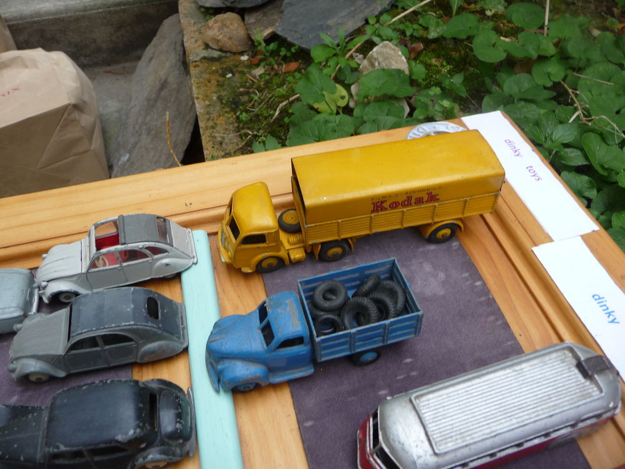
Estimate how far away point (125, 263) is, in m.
0.270
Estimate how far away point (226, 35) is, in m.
0.784
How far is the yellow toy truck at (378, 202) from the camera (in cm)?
30.0
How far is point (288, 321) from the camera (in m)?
0.240
